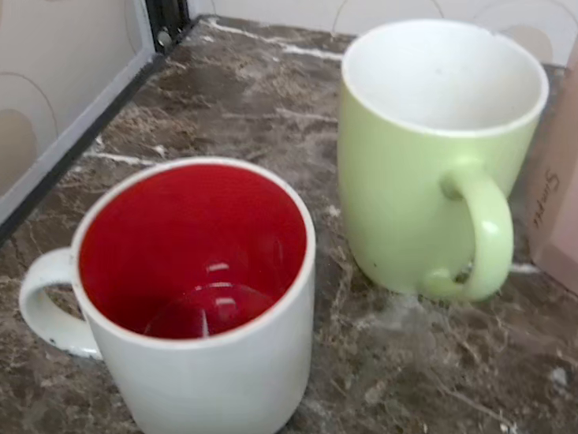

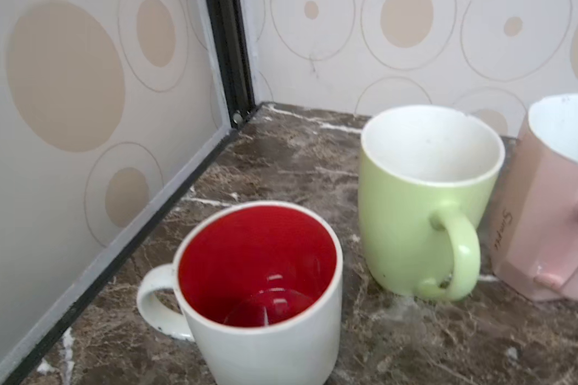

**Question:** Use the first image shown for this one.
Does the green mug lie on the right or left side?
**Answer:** right

